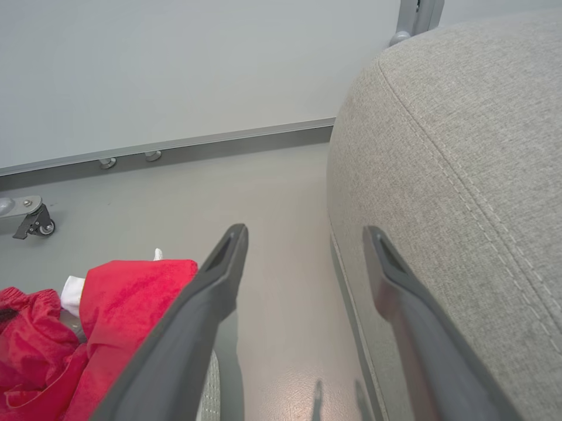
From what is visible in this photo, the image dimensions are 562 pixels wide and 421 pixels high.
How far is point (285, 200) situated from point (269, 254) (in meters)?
0.130

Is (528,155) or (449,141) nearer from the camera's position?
(528,155)

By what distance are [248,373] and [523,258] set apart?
0.385 meters

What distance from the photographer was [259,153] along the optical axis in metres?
0.699

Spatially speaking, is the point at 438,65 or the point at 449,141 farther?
the point at 438,65

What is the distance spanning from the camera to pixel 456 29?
0.791 ft

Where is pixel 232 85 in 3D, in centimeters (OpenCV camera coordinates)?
(-9.2, -24.1, 55.1)

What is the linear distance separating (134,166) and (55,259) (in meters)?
0.268

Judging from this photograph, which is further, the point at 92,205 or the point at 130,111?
the point at 92,205

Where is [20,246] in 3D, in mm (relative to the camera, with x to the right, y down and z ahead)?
(-545, 76, 604)

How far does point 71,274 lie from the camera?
0.546 metres

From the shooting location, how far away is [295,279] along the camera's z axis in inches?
19.14

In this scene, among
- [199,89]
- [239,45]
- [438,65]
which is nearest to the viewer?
[438,65]

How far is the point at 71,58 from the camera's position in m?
0.486

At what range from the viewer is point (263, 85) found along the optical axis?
557 millimetres

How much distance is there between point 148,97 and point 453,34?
51.9cm

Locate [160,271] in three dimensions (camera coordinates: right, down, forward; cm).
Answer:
(-13.1, 6.7, 31.7)

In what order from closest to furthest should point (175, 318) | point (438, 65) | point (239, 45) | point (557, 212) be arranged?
point (175, 318)
point (557, 212)
point (438, 65)
point (239, 45)

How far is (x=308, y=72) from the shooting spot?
54.4 centimetres

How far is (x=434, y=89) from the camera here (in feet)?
0.659

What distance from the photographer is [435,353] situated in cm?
6.0

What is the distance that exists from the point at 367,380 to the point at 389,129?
1.111 feet

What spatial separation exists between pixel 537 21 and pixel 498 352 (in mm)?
265
